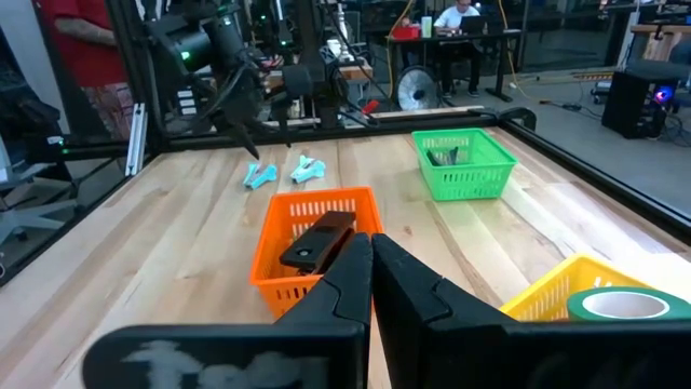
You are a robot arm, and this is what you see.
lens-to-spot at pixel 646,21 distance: 115.2 inches.
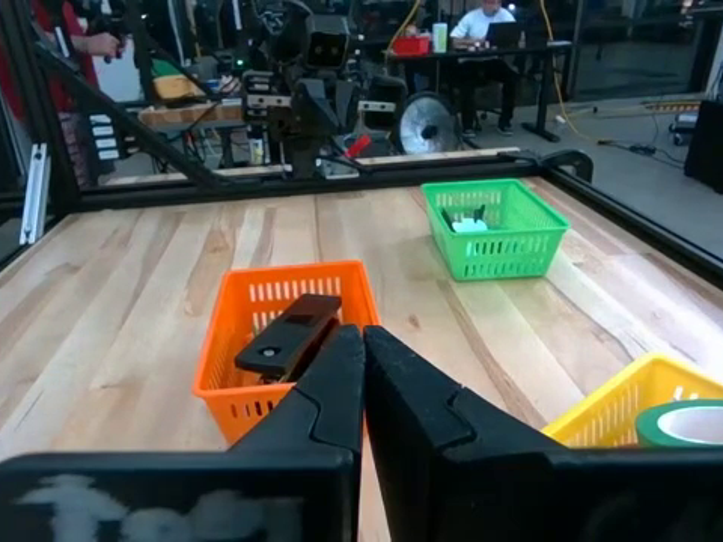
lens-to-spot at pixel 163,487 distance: 1.3 inches.
